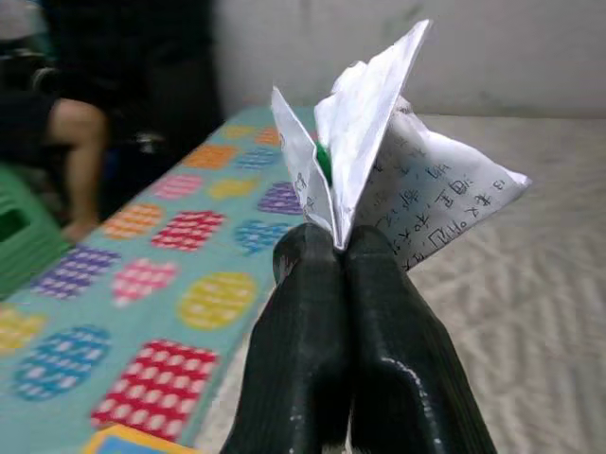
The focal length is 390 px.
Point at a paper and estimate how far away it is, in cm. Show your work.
Position in the image: (411, 182)
Edge pixels: (340, 76), (446, 243)
Span in pixels = √((446 - 340)² + (243 - 76)²) = 198 px
Actual span ≈ 5.9 cm
Depth = focal length · actual span / span in pixels = 390 · 5.9 / 198 = 11.6 cm
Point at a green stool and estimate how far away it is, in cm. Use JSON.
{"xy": [32, 243], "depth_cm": 112.2}
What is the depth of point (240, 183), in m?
0.943
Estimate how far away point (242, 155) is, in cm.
106.2
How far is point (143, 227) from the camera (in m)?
0.832
